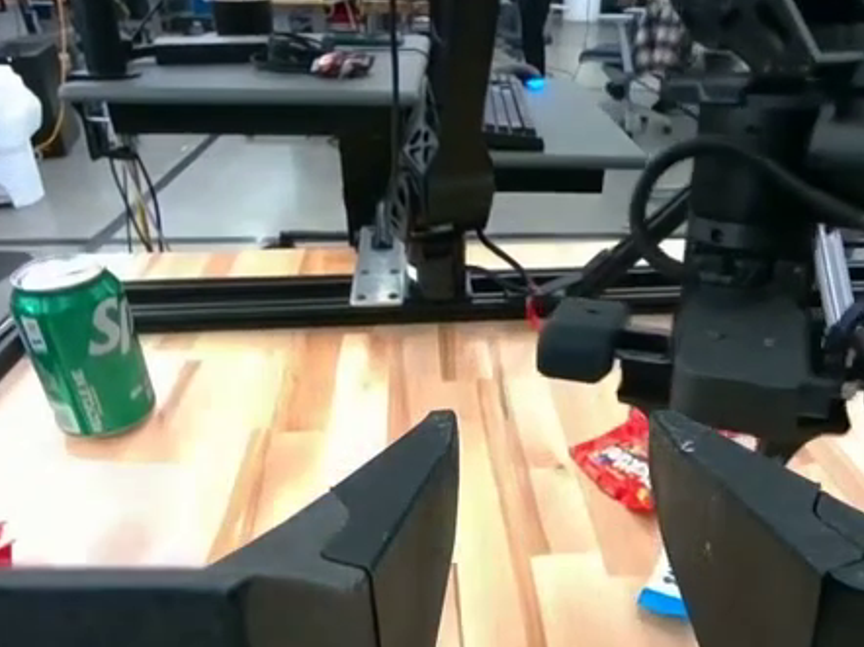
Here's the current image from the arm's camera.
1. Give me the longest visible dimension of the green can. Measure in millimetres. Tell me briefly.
close to 126mm
